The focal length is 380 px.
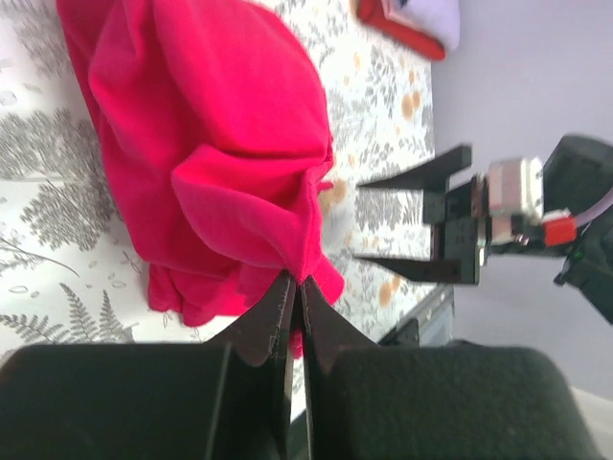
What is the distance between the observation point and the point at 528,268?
27.90 inches

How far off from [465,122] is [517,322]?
0.410 m

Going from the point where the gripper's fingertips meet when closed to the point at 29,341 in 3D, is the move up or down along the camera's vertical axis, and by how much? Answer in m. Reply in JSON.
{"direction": "down", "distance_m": 0.048}

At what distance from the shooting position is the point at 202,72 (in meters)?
0.194

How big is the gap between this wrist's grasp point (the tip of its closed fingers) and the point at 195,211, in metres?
0.065

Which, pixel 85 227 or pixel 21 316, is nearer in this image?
pixel 21 316

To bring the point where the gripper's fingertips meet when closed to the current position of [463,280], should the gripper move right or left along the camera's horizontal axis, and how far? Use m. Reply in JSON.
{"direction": "right", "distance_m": 0.141}

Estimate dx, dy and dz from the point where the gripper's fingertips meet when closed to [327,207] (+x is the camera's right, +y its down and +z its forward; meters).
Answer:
(0.035, -0.049, 0.305)

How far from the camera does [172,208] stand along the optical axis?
23.5cm

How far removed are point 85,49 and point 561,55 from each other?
0.680 metres

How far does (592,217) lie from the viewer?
32.0 centimetres

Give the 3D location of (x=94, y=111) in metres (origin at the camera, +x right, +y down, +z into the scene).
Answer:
(-0.134, -0.080, 0.244)

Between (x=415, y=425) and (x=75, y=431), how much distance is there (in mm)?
27

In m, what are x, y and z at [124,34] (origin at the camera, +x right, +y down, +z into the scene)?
(-0.094, -0.108, 0.200)

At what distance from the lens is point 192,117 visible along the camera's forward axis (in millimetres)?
212

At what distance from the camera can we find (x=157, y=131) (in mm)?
217

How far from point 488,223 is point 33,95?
343 millimetres

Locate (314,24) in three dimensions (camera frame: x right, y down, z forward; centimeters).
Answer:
(1.8, -23.5, 41.9)

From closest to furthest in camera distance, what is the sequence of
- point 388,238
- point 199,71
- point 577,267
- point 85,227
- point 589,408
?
point 199,71
point 85,227
point 577,267
point 589,408
point 388,238

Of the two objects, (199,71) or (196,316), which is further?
(196,316)

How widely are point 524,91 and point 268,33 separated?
0.583 m

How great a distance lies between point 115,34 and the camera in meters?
0.202

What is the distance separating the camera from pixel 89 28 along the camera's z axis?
22.1 cm

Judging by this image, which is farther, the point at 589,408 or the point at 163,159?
the point at 589,408

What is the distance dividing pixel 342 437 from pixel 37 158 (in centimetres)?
26.0

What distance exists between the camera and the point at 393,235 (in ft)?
1.941

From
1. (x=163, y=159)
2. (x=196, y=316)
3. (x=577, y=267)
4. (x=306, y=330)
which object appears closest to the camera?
(x=306, y=330)
